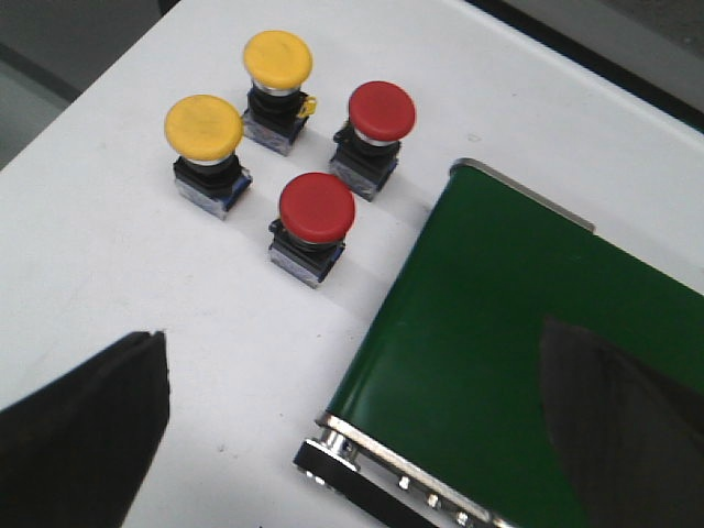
the spot at 586,460 depth	87 millimetres
the spot at 308,204 depth	262 millimetres
the spot at 530,243 depth	283 millimetres
the spot at 347,135 depth	323 millimetres
